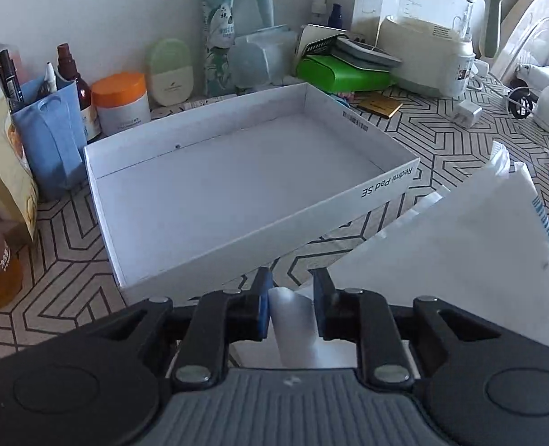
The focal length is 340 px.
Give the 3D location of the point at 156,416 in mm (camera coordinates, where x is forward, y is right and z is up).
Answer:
(51, -22, -35)

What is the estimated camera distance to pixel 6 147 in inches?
7.36

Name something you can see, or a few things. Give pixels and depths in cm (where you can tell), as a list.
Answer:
- empty white box lid [242,190]: 30.4 cm
- white plastic shopping bag [468,244]
- green case [347,72]: 39.5 cm
- blue pen holder [48,136]: 22.7 cm
- kettle [435,45]: 40.4 cm

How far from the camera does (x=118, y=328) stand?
7.9cm

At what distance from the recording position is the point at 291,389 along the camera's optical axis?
0.191ft

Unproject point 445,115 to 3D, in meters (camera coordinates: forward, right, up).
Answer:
(0.438, 0.256, 0.158)

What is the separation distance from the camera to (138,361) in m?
0.063

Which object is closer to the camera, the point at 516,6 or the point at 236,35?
the point at 236,35

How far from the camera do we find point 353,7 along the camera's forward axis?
0.426 meters

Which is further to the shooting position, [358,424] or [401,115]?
[401,115]

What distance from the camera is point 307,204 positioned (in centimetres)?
29.2

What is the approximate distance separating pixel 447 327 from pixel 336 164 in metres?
0.271

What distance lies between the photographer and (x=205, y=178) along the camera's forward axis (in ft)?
1.028

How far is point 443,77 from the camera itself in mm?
430

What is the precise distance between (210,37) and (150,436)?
0.431 meters

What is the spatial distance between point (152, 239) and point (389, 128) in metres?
0.308

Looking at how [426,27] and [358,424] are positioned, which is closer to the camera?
[358,424]

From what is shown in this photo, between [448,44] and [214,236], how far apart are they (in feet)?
1.400
